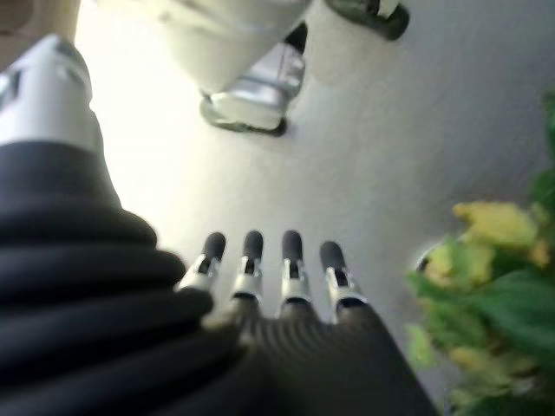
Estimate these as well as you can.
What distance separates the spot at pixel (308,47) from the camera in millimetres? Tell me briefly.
It's 581 mm away.
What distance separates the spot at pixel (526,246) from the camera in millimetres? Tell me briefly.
It's 362 mm away.
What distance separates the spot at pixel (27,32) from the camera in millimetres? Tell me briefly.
It's 380 mm away.
